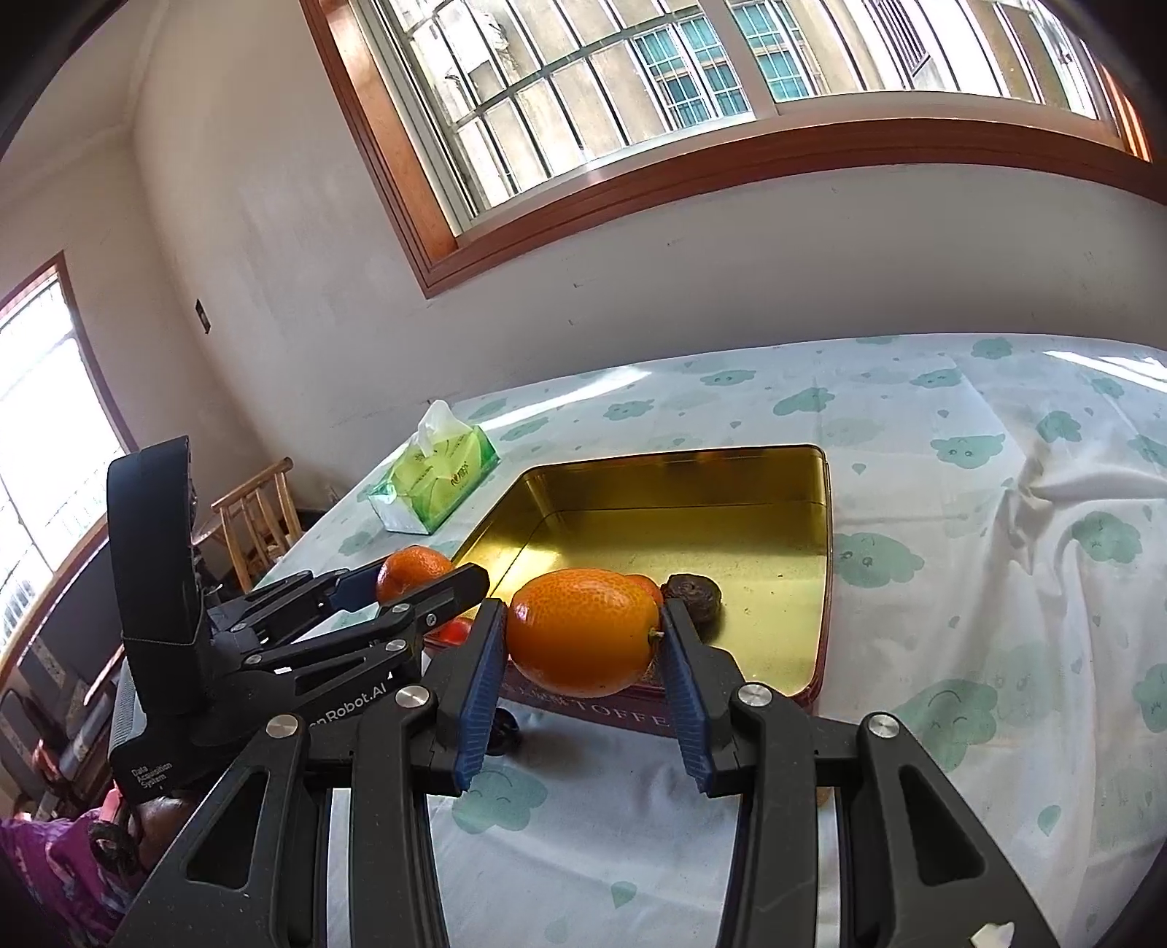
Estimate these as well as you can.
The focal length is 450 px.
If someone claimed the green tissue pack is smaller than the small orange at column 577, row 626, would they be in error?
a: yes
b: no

a

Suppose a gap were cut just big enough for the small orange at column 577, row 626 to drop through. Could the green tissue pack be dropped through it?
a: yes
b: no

b

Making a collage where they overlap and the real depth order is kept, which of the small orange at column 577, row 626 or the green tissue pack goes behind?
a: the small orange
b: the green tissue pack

b

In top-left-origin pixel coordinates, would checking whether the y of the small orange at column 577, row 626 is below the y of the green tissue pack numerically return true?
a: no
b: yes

a

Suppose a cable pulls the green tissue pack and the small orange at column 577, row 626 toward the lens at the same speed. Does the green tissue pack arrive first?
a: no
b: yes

a

